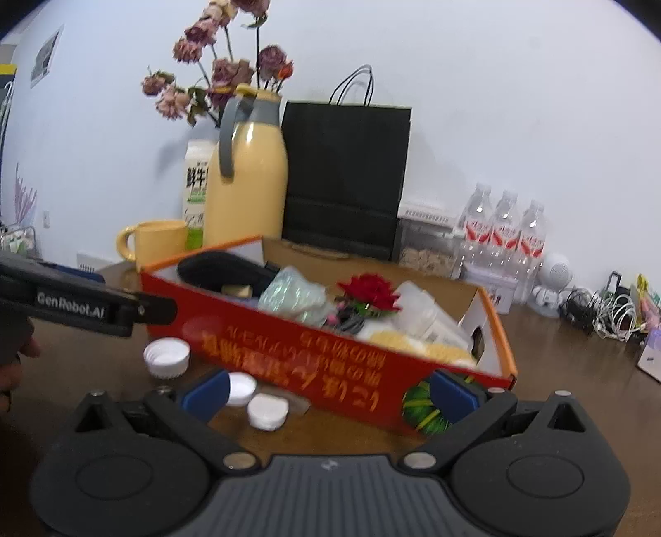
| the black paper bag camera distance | 524 millimeters |
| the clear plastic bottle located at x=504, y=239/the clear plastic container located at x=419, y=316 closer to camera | The clear plastic container |
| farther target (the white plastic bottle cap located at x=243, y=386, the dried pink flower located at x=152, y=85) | The dried pink flower |
